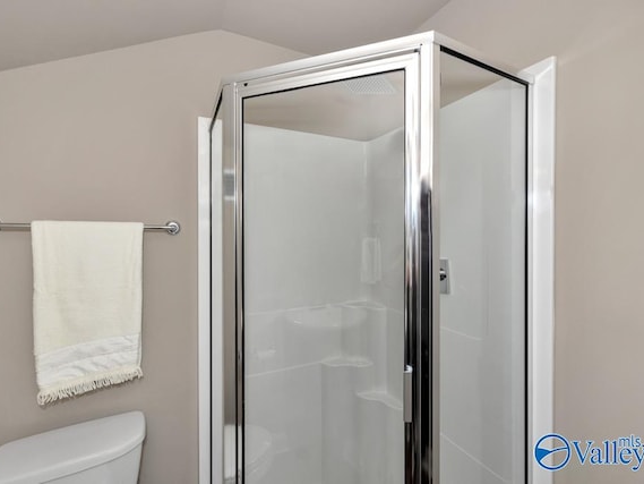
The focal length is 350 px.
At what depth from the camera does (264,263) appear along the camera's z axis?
1042 mm

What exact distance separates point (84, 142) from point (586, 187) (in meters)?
1.57

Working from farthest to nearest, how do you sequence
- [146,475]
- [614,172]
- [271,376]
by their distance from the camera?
[146,475] → [271,376] → [614,172]

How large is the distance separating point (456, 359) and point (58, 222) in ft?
4.21

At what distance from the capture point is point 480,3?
4.02ft

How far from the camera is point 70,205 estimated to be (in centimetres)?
121

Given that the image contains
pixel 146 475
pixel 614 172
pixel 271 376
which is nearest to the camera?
pixel 614 172

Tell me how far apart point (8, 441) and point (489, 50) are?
2058mm

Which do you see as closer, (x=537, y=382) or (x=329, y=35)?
(x=537, y=382)

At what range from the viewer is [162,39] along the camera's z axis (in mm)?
1336

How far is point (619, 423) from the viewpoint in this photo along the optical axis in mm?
902

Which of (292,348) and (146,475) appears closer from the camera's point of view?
(292,348)

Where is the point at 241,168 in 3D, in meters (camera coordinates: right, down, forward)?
(-0.23, -0.21, 1.01)

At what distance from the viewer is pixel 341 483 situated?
3.78 feet

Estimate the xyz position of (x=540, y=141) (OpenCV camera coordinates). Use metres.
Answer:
(0.64, -0.30, 1.05)

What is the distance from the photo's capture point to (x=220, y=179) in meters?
1.24

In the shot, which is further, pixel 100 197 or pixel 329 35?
pixel 329 35

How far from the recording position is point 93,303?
1.18 metres

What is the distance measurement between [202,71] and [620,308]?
5.14ft

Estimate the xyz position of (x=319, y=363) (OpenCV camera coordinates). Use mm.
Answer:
(-8, 380, 1108)

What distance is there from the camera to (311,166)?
1.03 meters

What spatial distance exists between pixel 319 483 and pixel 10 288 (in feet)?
3.93

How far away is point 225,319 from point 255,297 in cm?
12
